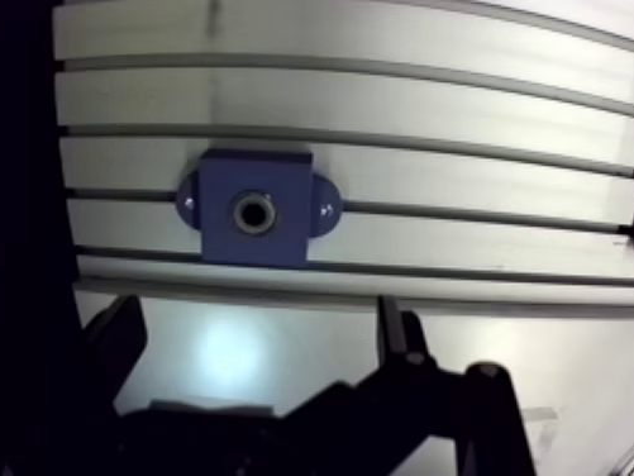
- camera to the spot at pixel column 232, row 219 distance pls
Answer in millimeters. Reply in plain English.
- Its depth is about 325 millimeters.
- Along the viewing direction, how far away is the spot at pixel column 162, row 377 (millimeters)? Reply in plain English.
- Maybe 407 millimeters.
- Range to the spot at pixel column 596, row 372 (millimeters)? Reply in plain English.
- Estimated at 397 millimeters.
